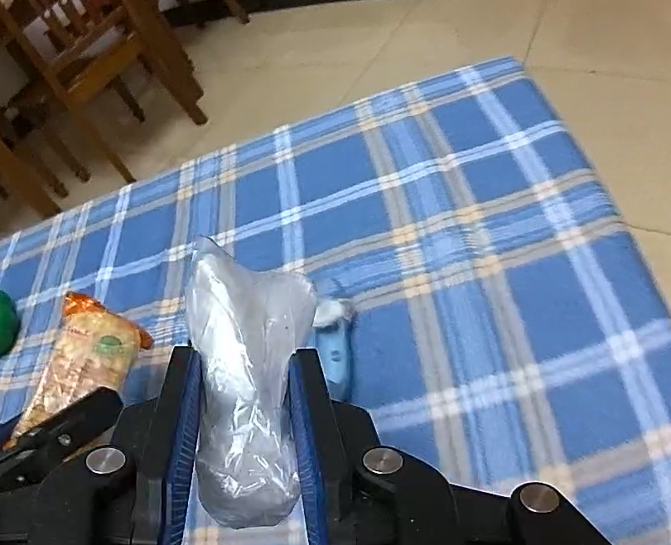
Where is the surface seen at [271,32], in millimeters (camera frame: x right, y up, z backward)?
(-244, 995, -1955)

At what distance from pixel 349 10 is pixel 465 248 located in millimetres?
1870

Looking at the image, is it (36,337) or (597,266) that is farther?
(36,337)

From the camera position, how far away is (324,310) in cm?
25.3

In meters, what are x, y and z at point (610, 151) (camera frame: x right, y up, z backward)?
(0.607, 0.242, -0.974)

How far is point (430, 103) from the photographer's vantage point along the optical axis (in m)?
0.35

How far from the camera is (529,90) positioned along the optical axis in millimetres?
323

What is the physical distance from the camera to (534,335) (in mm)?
219

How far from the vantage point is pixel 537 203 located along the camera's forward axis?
0.865 feet

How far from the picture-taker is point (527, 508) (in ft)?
0.23

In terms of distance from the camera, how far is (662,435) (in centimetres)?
16.8

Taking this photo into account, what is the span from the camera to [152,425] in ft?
0.29

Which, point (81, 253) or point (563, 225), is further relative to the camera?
point (81, 253)

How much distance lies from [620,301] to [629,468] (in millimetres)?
77

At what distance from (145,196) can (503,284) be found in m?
0.30

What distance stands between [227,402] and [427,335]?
0.14m

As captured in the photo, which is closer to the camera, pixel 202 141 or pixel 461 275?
pixel 461 275
